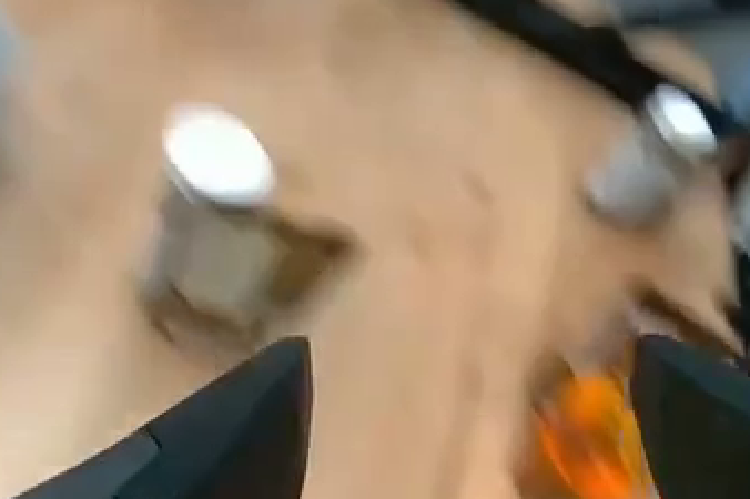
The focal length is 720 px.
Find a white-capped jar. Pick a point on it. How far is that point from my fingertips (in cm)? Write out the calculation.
Where the fingertips would meet: pixel (465, 377), depth ~ 11.0 cm
White-capped jar: pixel (655, 158), depth ~ 55.0 cm
Ahead = object depth - fingertip depth = 55.0 - 11.0 = 44.0 cm
Right of the fingertips ~ 18.7 cm
Down from the fingertips ~ -9.0 cm
Distance = sqrt(ahead**2 + right**2 + down**2) = sqrt(44.0**2 + 18.7**2 + (-9.0)**2) = 48.6 cm
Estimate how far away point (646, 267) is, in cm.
59.7
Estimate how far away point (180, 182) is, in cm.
31.7
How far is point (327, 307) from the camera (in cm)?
43.9
